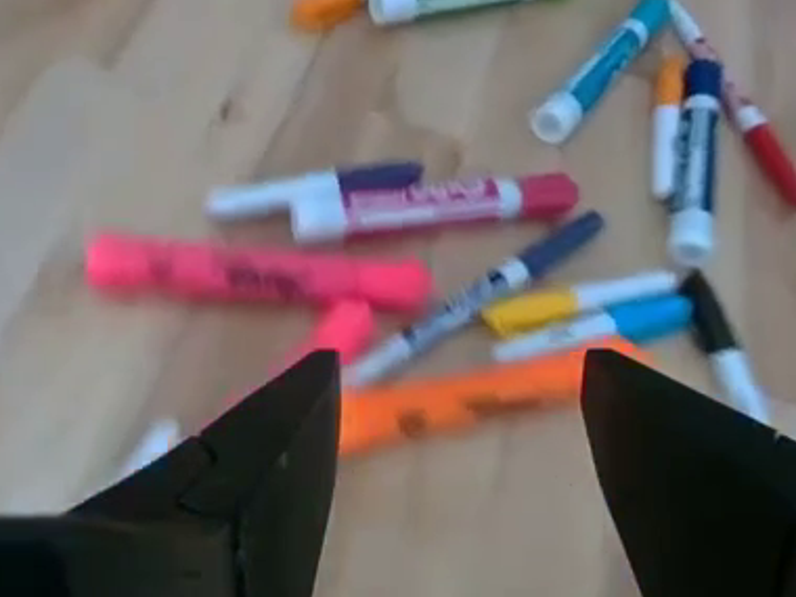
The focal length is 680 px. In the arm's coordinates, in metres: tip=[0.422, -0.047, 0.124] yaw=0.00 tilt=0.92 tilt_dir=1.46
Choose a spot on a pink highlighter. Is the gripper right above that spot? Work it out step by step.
Pink highlighter: pixel (256, 271)
Going straight down, the gripper lands at: (380, 539)
Gap right in the picture ≈ -0.048 m
Gap up in the picture ≈ 0.086 m
Picture right, in the arm's axes = (cos(yaw), sin(yaw)) = (cos(0.00), sin(0.00)) = (1.000, 0.000)
Picture up, in the arm's axes = (-sin(yaw), cos(yaw)) = (0.000, 1.000)
Move = gap right × picture right + gap up × picture up = -0.048 × (1.000, 0.000) + 0.086 × (0.000, 1.000) = (-0.048, 0.086) m
Goal = tip + move = (0.422, -0.047) + (-0.048, 0.086) = (0.374, 0.039) m
Length of the move = √((-0.048)² + 0.086²) = 0.098 m
Lined up (within 0.02 m)? 0.098 ≥ 0.02, so no
